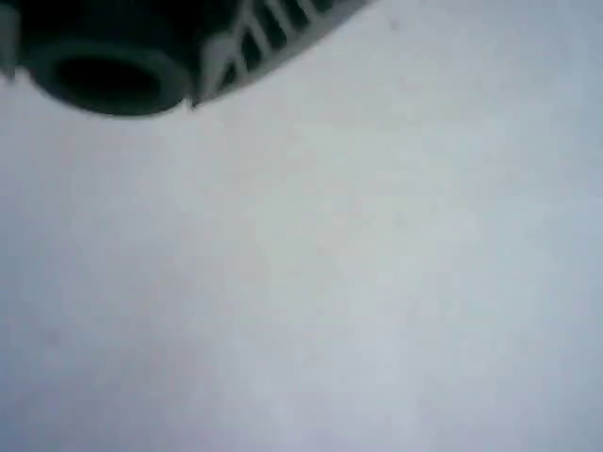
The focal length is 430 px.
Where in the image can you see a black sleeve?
(109, 76)

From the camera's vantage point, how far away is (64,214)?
0.570 ft

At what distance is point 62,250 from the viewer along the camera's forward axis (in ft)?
0.580
